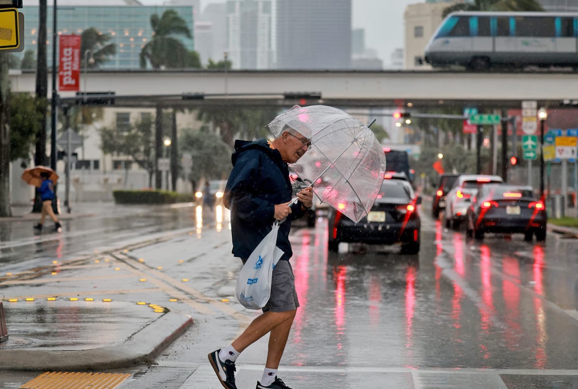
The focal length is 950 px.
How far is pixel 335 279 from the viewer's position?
563 inches

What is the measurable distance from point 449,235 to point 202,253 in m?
10.0

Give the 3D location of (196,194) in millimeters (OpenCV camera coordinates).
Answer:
(-5991, 31, 62020)

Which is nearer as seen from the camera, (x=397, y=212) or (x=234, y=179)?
(x=234, y=179)

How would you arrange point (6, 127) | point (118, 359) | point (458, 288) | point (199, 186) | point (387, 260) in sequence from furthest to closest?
point (199, 186) → point (6, 127) → point (387, 260) → point (458, 288) → point (118, 359)

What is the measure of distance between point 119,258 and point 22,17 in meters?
10.1

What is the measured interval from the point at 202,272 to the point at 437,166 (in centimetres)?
5275

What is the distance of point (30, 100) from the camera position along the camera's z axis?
3866cm

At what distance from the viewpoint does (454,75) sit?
52.8 metres

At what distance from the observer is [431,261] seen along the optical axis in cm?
1761

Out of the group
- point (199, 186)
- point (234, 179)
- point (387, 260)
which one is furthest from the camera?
point (199, 186)

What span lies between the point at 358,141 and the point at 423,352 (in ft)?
8.01

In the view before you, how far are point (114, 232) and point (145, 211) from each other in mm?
20079

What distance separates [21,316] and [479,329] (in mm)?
4601

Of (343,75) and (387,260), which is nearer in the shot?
(387,260)

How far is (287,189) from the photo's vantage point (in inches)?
252

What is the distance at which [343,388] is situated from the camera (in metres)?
6.74

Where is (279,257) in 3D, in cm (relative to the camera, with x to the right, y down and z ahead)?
(-7, 42, 627)

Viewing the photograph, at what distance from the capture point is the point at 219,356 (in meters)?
6.40

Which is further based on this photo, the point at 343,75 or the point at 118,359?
the point at 343,75

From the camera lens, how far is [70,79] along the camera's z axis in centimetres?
4405

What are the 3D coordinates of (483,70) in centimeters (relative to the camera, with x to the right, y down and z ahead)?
(1063, -676, 5207)

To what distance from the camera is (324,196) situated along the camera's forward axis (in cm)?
675
